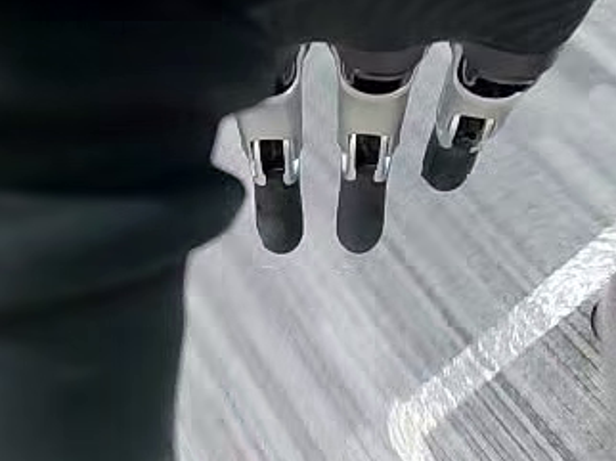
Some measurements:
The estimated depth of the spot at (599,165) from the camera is 20.8 inches.
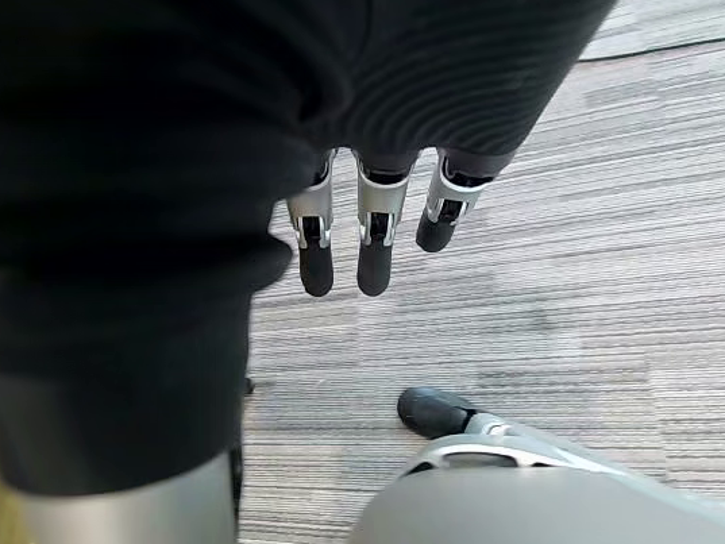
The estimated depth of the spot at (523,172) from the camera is 24.3 inches.
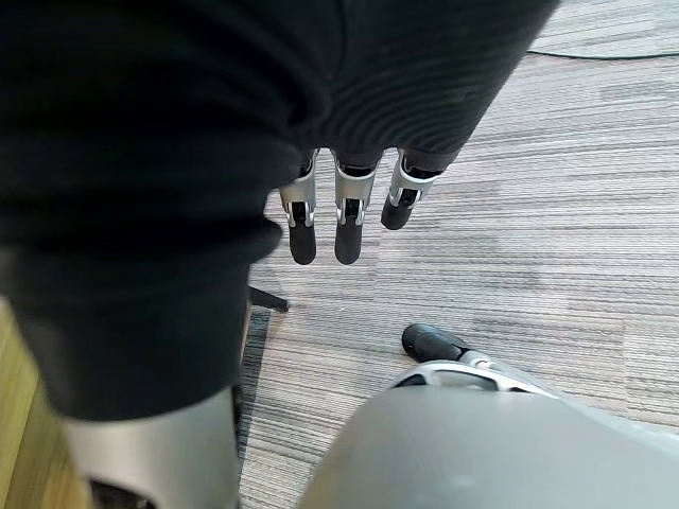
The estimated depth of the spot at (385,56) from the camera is 2.0 inches.
